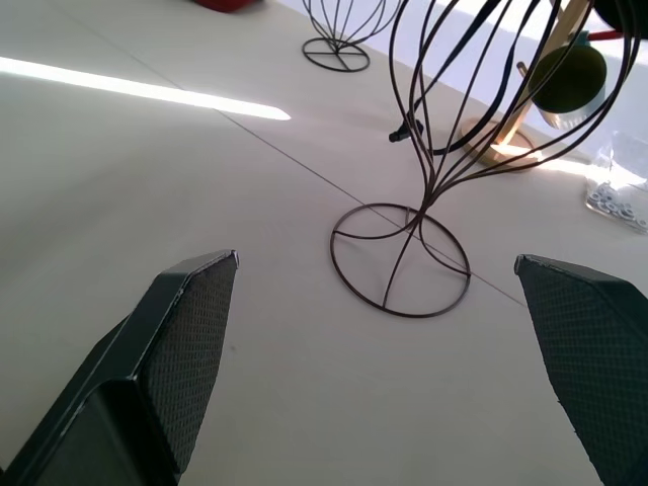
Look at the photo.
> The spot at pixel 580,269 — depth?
I'd say 8.2cm.
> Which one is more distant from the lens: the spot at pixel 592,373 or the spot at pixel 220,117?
The spot at pixel 220,117 lies farther out.
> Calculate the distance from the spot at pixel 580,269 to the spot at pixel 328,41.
I get 70.5cm.
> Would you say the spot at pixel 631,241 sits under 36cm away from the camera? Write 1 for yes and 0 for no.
0
